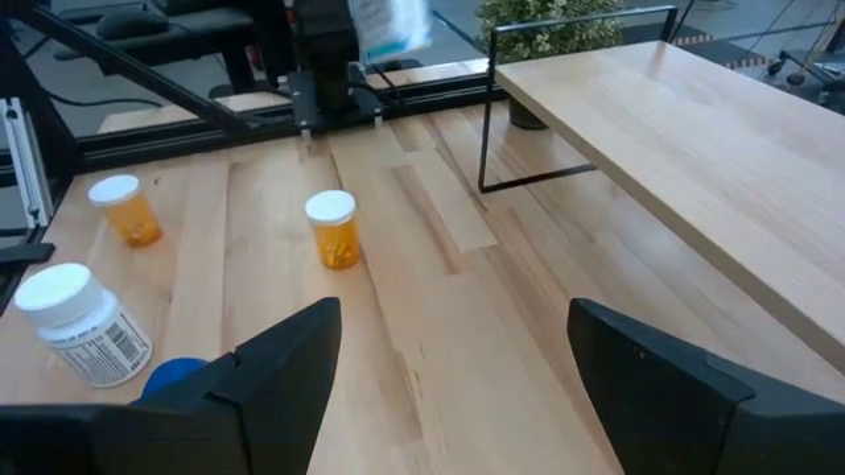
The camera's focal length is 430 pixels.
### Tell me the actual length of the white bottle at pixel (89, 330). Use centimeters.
10.0

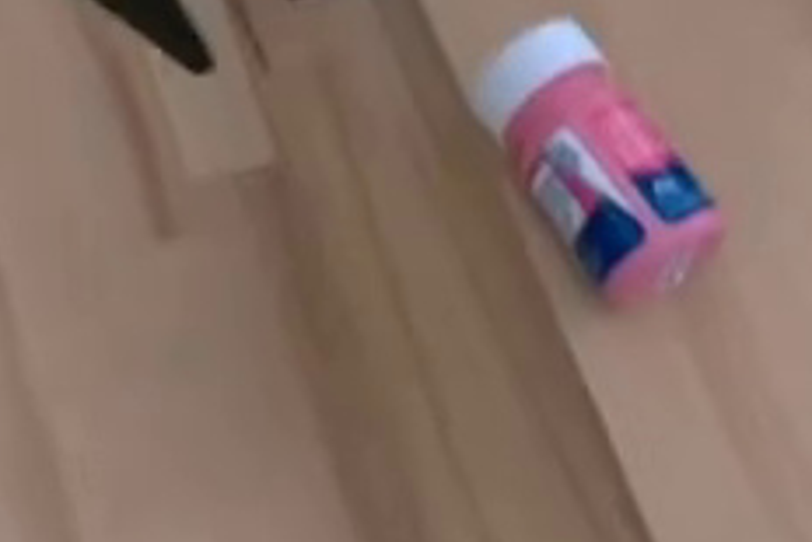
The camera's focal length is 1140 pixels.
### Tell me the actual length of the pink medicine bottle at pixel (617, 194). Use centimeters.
8.4

